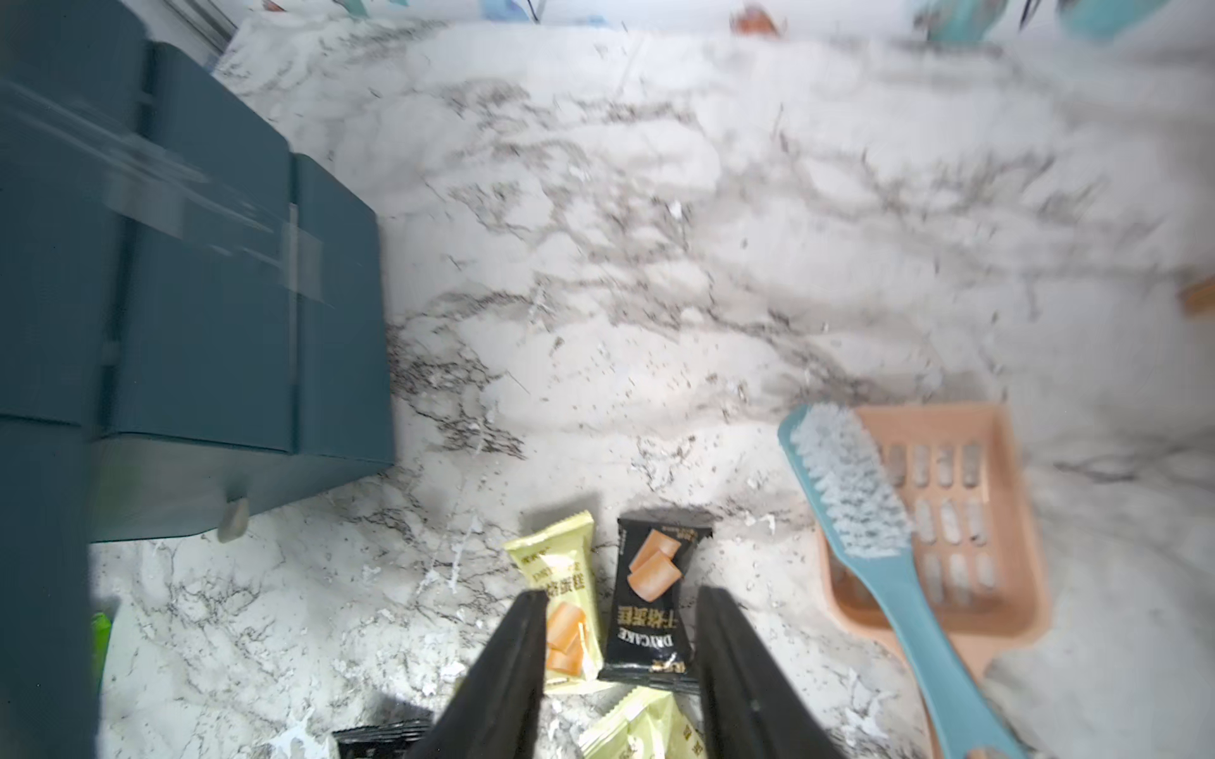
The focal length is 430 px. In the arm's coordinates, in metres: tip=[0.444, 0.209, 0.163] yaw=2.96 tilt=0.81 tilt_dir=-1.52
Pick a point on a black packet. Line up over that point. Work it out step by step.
Black packet: pixel (651, 590)
Where the gripper would land: (672, 570)
Gap right in the picture ≈ -0.012 m
Gap up in the picture ≈ -0.009 m
Picture right, in the arm's axes = (cos(yaw), sin(yaw)) = (cos(2.96), sin(2.96)) = (-0.984, 0.181)
Picture up, in the arm's axes = (-sin(yaw), cos(yaw)) = (-0.181, -0.984)
Move = gap right · picture right + gap up · picture up = -0.012 · (-0.984, 0.181) + (-0.009) · (-0.181, -0.984) = (0.013, 0.007) m
New position = tip + move = (0.444, 0.209) + (0.013, 0.007) = (0.457, 0.216) m
Distance to move = √(0.013² + 0.007²) = 0.015 m
Lined up to begin with (within 0.02 m)? 0.015 < 0.02, so yes
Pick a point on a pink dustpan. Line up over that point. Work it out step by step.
Pink dustpan: pixel (948, 513)
Where the gripper would land: (672, 570)
Gap right in the picture ≈ 0.134 m
Gap up in the picture ≈ 0.027 m
Picture right, in the arm's axes = (cos(yaw), sin(yaw)) = (cos(2.96), sin(2.96)) = (-0.984, 0.181)
Picture up, in the arm's axes = (-sin(yaw), cos(yaw)) = (-0.181, -0.984)
Move = gap right · picture right + gap up · picture up = 0.134 · (-0.984, 0.181) + 0.027 · (-0.181, -0.984) = (-0.137, -0.002) m
New position = tip + move = (0.444, 0.209) + (-0.137, -0.002) = (0.307, 0.207) m
Distance to move = √((-0.137)² + (-0.002)²) = 0.137 m
Lined up to begin with (within 0.02 m)? 0.137 ≥ 0.02, so no
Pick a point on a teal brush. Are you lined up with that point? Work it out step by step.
Teal brush: pixel (847, 486)
Where the gripper would land: (672, 570)
Gap right in the picture ≈ 0.081 m
Gap up in the picture ≈ 0.036 m
Picture right, in the arm's axes = (cos(yaw), sin(yaw)) = (cos(2.96), sin(2.96)) = (-0.984, 0.181)
Picture up, in the arm's axes = (-sin(yaw), cos(yaw)) = (-0.181, -0.984)
Move = gap right · picture right + gap up · picture up = 0.081 · (-0.984, 0.181) + 0.036 · (-0.181, -0.984) = (-0.086, -0.021) m
New position = tip + move = (0.444, 0.209) + (-0.086, -0.021) = (0.358, 0.188) m
Distance to move = √((-0.086)² + (-0.021)²) = 0.089 m
Lined up (within 0.02 m)? 0.089 ≥ 0.02, so no
